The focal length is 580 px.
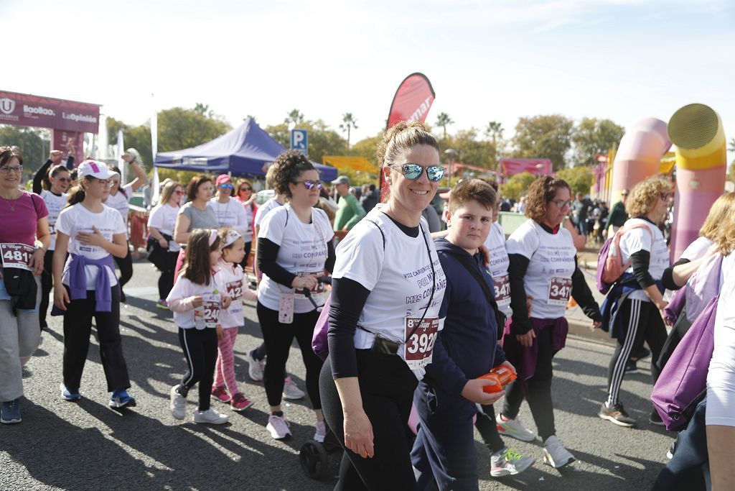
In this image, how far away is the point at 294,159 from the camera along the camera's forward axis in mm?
4160

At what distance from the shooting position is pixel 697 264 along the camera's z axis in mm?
3402

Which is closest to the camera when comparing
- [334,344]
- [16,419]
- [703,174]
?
[334,344]

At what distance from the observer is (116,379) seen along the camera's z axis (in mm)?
4496

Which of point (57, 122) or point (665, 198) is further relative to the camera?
point (57, 122)

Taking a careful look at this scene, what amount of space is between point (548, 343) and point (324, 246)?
67.3 inches

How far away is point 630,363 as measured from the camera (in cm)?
600

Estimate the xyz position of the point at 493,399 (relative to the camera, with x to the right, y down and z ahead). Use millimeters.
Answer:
(519, 632, 2391)

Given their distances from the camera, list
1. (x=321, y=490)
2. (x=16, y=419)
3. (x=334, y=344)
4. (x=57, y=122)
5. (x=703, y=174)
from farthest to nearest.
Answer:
(x=57, y=122) > (x=703, y=174) > (x=16, y=419) > (x=321, y=490) > (x=334, y=344)

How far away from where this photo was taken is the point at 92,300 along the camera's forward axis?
14.9ft

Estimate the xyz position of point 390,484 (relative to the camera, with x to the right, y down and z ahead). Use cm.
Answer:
(8, 86, 211)

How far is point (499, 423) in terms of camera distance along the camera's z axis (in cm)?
438

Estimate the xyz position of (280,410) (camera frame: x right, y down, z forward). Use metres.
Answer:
(-0.63, 1.19, 4.20)

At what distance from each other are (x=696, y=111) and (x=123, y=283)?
1009 cm

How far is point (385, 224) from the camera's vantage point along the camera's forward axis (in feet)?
7.11

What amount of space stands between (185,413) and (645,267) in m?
3.62

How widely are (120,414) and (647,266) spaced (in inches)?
162

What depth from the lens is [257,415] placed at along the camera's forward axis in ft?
15.2

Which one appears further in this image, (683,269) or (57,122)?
(57,122)

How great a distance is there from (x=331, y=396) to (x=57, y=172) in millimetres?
6268

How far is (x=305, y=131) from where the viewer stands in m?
11.0

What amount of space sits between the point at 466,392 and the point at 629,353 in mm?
2744
